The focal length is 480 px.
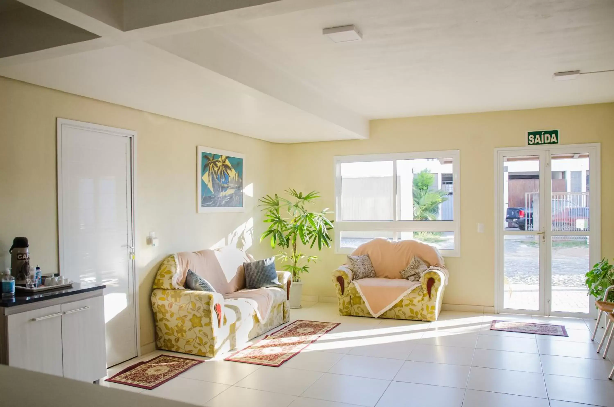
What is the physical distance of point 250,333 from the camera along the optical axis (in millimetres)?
5078

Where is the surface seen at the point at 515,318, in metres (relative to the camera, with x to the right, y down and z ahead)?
(2.62, 1.44, 5.99)

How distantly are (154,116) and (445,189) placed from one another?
12.9 ft

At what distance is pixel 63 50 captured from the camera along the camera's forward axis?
276 cm

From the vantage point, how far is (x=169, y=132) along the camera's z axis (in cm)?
513

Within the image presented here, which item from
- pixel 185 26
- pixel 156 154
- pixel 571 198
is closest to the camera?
pixel 185 26

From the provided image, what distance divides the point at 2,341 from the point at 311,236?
430 cm

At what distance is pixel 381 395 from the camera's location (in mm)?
3621

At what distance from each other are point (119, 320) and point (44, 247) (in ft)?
3.52

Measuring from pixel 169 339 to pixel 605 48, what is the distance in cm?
463

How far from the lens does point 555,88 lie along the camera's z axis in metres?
5.06

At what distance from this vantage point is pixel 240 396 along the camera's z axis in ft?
11.9

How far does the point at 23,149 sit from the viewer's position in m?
3.64

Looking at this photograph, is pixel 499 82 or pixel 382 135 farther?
pixel 382 135

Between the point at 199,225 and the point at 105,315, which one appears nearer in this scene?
the point at 105,315

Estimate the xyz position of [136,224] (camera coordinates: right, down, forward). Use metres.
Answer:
(-1.67, 0.21, 4.68)

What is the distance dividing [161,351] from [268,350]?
1080 mm

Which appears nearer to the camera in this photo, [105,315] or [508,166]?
[105,315]

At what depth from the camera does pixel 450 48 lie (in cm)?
369

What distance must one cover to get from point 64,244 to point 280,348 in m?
2.25

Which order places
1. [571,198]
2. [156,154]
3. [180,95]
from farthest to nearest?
[571,198]
[156,154]
[180,95]

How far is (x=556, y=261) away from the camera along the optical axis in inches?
238

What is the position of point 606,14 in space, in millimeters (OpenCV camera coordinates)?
(1932, -1220, 3076)
